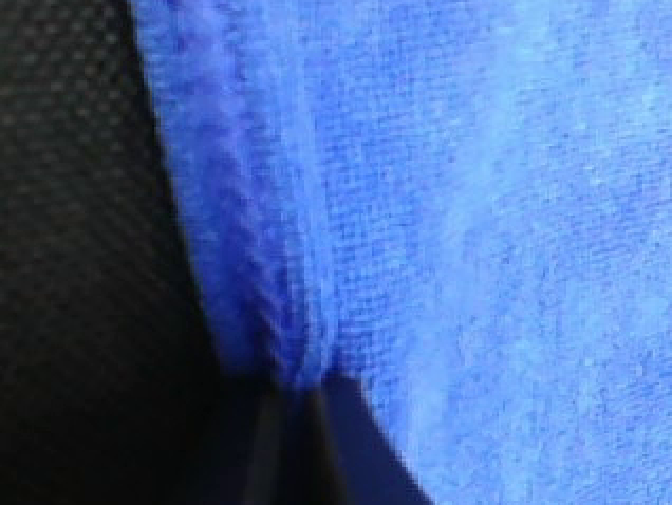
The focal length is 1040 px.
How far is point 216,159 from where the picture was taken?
0.104 metres

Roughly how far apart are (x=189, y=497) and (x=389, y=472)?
0.018m

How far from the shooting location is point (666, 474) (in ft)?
0.602

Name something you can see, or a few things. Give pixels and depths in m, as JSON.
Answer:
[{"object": "stitched hem", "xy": [227, 146], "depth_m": 0.104}]

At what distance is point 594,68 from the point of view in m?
0.146

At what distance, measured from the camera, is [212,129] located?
0.103 metres

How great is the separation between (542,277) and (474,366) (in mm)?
17

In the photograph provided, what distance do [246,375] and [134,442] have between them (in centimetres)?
1.4

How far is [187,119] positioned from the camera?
0.102 m

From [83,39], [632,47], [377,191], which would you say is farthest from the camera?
[632,47]

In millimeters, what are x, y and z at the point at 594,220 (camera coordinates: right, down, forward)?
(38, -5, 154)

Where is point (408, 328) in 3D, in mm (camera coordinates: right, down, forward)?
(9, 9, 129)

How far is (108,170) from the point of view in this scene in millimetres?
98

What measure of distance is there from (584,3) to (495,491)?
0.224 ft

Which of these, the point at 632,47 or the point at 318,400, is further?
the point at 632,47

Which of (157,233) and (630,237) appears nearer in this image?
(157,233)

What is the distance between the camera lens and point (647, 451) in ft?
0.582

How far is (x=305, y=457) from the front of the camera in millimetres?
105
